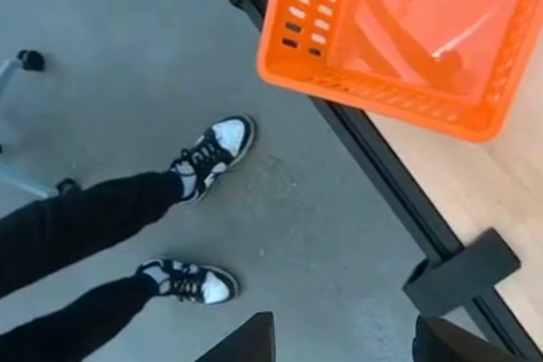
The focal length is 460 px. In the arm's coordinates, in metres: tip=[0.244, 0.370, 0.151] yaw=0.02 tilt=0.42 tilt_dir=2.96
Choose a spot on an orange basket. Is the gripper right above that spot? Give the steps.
Orange basket: at (412, 56)
Where the gripper would land: (442, 210)
Gap right in the image ≈ -0.021 m
Gap up in the image ≈ 0.080 m
Image right, in the arm's axes = (cos(yaw), sin(yaw)) = (cos(0.02), sin(0.02)) = (1.000, 0.020)
Image up, in the arm's axes = (-sin(yaw), cos(yaw)) = (-0.020, 1.000)
Move = gap right × image right + gap up × image up = -0.021 × (1.000, 0.020) + 0.080 × (-0.020, 1.000) = (-0.023, 0.080) m
New position = tip + move = (0.244, 0.370) + (-0.023, 0.080) = (0.221, 0.450) m
Distance to move = √((-0.023)² + 0.080²) = 0.083 m
Lined up (within 0.02 m)? 0.083 ≥ 0.02, so no
